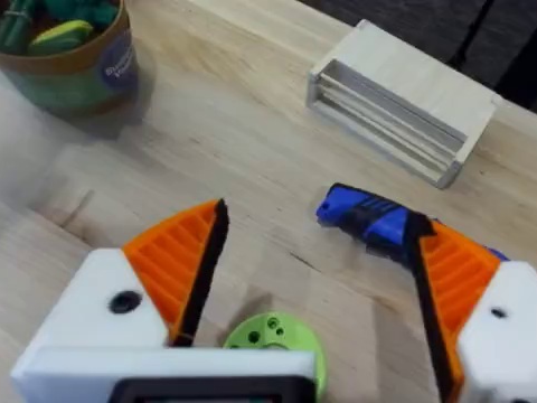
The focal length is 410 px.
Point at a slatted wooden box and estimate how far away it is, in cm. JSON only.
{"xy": [404, 102], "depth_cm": 42.8}
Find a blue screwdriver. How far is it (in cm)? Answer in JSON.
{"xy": [370, 218], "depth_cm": 38.1}
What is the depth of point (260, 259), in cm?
38.9
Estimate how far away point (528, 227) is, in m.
0.432
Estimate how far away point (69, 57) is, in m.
0.355
